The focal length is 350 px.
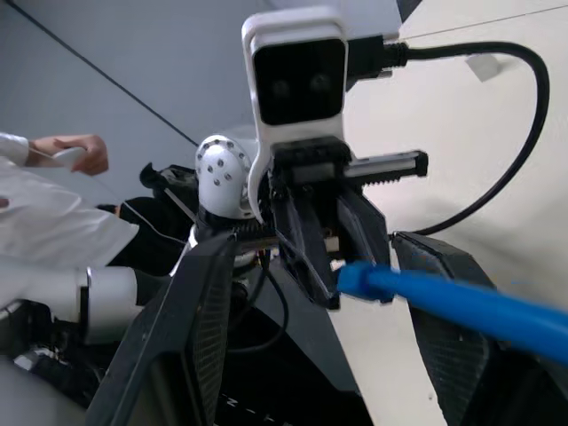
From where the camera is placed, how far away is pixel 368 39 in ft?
0.538

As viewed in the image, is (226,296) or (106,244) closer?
(226,296)

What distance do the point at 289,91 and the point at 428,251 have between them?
0.098 metres

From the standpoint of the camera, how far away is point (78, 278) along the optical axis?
0.308 m

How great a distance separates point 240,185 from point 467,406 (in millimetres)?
216

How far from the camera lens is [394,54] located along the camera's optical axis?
0.549 ft

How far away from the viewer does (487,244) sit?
0.878 feet

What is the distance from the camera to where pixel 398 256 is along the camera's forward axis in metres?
0.095

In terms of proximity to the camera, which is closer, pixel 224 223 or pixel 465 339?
pixel 465 339

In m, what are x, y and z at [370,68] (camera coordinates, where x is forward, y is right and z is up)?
(0.168, 0.044, 0.069)

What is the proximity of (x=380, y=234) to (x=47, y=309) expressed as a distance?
0.294 meters

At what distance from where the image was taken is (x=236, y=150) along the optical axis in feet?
0.845

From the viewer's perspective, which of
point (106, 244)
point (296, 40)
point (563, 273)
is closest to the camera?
point (296, 40)

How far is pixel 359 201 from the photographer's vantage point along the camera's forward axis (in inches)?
5.58

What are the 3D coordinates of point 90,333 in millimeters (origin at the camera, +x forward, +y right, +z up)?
(300, -164, -105)

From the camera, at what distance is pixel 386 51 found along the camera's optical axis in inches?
6.55

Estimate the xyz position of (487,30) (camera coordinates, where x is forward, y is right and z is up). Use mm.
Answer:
(443, 266, 232)

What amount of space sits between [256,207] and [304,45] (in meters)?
0.092

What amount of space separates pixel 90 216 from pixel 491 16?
3.136ft

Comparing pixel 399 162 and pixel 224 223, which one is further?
pixel 224 223

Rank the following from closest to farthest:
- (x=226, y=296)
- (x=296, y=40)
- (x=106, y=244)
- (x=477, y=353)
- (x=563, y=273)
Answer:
(x=477, y=353)
(x=226, y=296)
(x=296, y=40)
(x=563, y=273)
(x=106, y=244)

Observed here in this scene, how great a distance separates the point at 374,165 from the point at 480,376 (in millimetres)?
115

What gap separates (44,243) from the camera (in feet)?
2.852
